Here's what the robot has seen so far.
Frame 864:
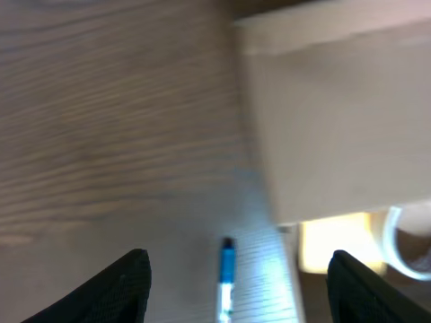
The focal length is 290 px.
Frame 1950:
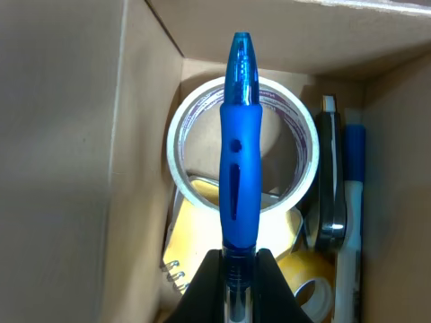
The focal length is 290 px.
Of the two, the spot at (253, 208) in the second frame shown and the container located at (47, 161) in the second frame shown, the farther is the container located at (47, 161) in the second frame shown.
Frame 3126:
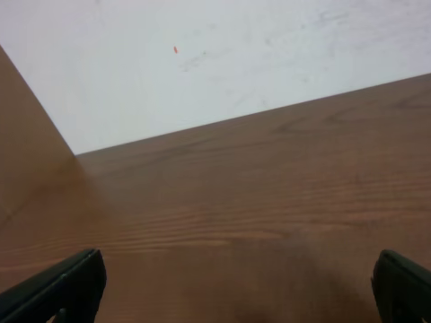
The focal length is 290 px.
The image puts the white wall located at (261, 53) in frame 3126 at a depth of 555 millimetres.
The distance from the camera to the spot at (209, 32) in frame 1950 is 146 millimetres.
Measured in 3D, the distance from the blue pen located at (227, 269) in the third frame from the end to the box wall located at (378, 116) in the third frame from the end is 206 millimetres.
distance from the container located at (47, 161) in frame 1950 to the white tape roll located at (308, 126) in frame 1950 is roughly 130 millimetres
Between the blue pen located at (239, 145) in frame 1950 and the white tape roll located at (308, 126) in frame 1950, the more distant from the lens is the white tape roll.
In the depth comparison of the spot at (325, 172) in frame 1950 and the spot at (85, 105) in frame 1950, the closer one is the spot at (85, 105) in frame 1950.
